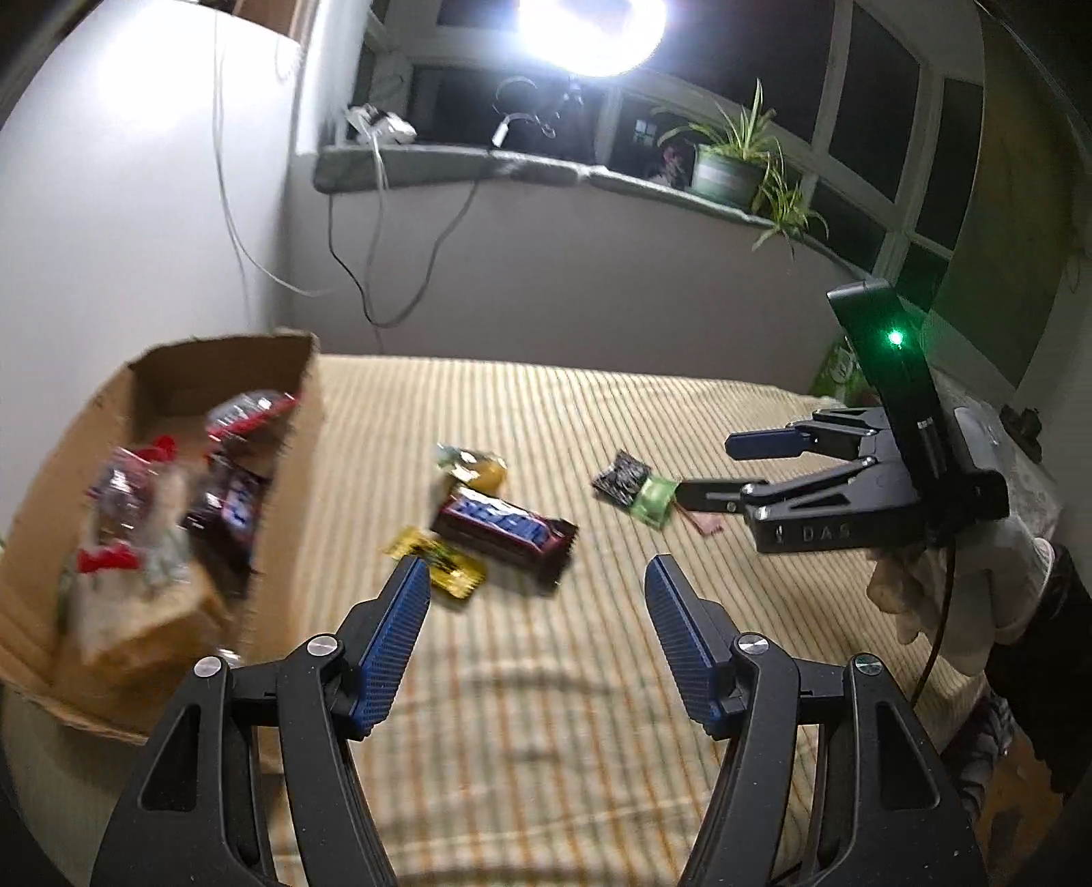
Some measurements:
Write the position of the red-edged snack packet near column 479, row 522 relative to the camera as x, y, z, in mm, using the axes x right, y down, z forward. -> -30, 36, 214
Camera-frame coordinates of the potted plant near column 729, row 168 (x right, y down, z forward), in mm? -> 360, -534, 592
